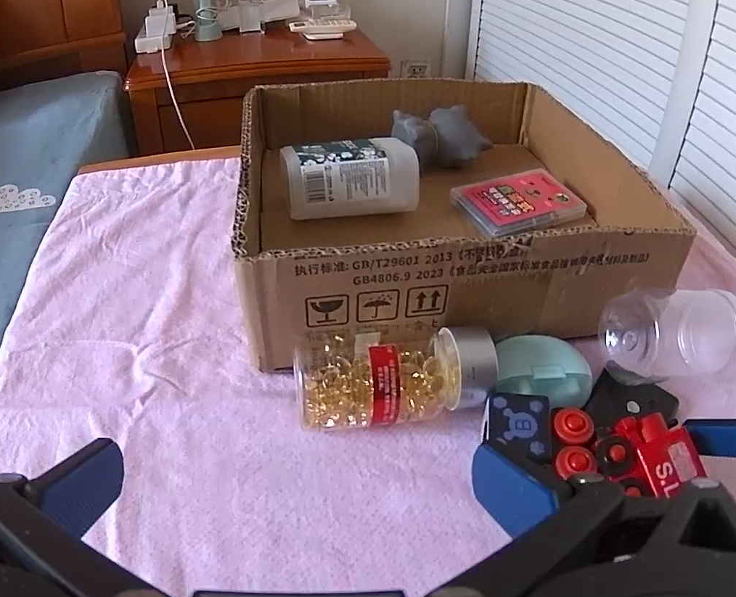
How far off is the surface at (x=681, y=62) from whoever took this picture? 59.1 cm
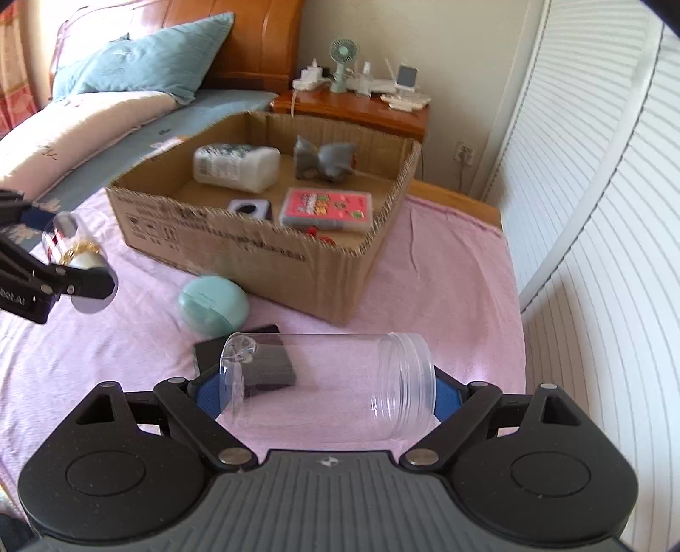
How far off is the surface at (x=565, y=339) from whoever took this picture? 40.1 cm
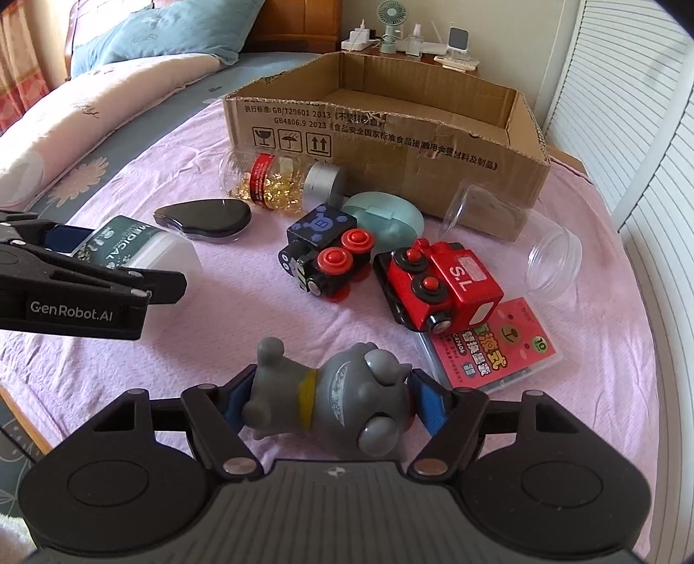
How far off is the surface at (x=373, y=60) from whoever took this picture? 34.2 cm
